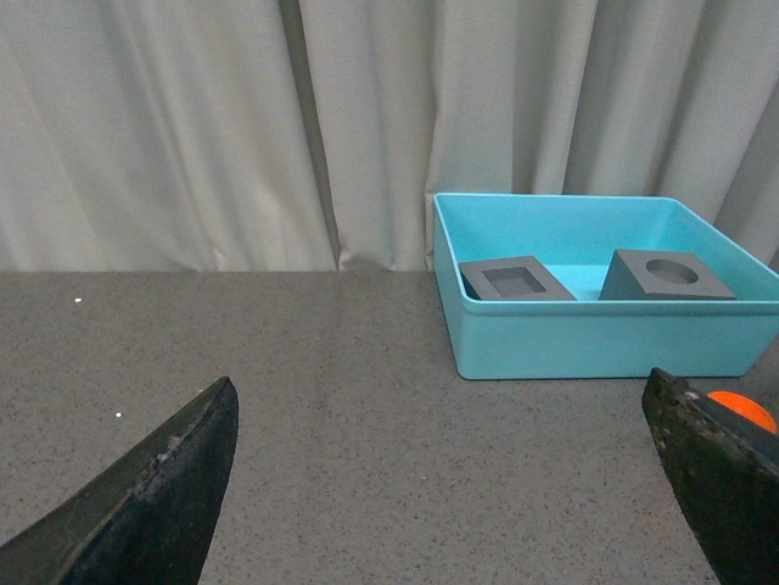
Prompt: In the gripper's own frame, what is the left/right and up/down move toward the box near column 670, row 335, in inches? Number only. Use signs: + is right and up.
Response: (+9.9, -7.4)

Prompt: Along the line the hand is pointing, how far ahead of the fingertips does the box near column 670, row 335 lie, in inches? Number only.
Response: 11.6

